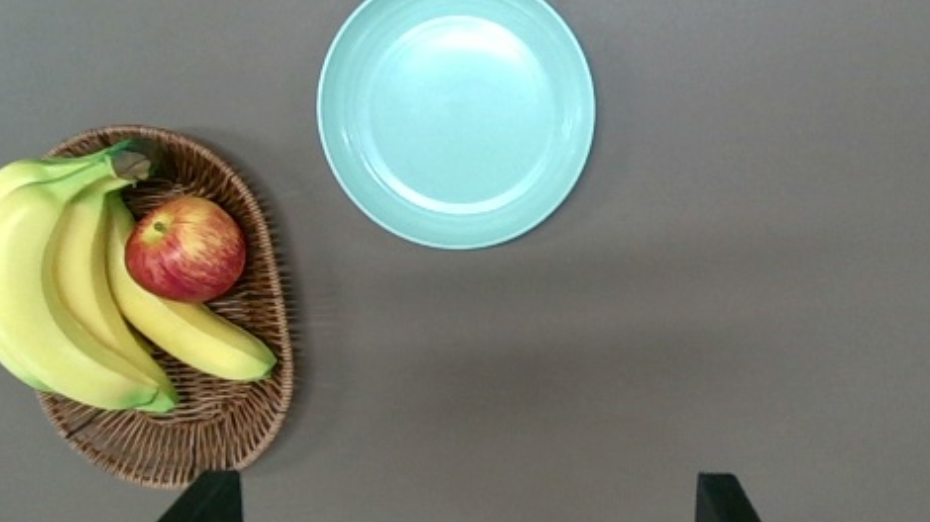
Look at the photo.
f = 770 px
Question: How far left/right must the TCP travel to sit in line with the plate at (x=456, y=95)?
Answer: 37 mm to the left

Question: In the wrist cam, what up/down offset separates the end effector's pointing axis from the plate at (x=456, y=95)?
Answer: 102 mm up

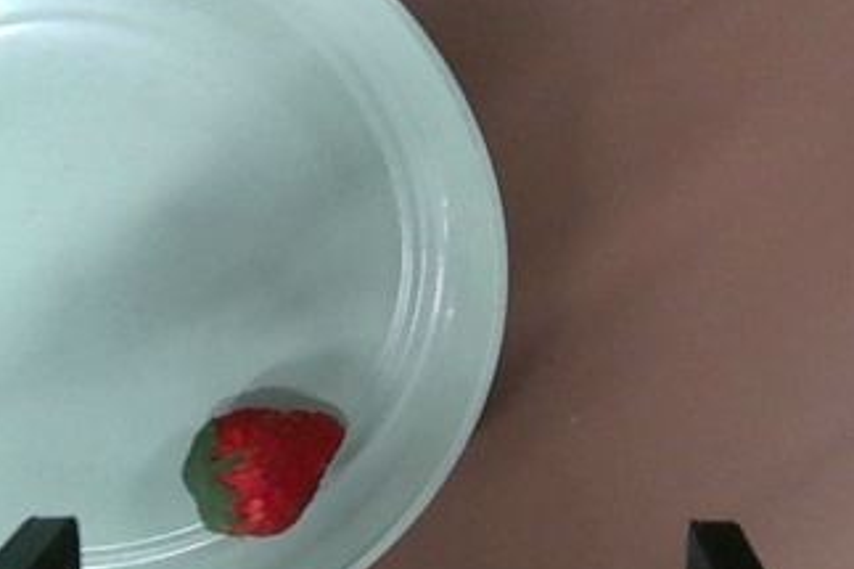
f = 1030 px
Question: How far left/right must the TCP travel to sit in line with the red strawberry?
Answer: 37 mm to the left

Question: In the wrist cam, what up/down offset separates the end effector's pointing axis from the plate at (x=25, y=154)?
Answer: 56 mm up

